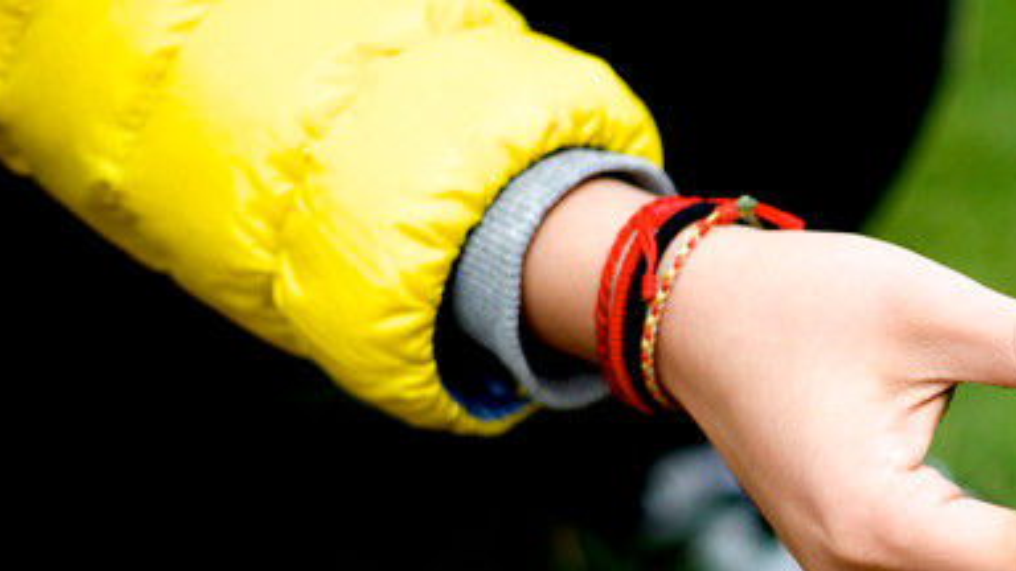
The z-distance from the camera to the gray knit cuff at pixel <506, 260> is twenty inches.
The z-distance from the camera to the woven friendship bracelet at pixel <652, 292> is nineteen inches.
The z-distance from the camera to the spot at <324, 482> is twenty-six inches.
The z-distance from the camera to the spot at <117, 159> is twenty inches.
The z-distance from the camera to the spot at <123, 294> is twenty-three inches.
The z-distance from the camera to the spot at <104, 331> is twenty-three inches.
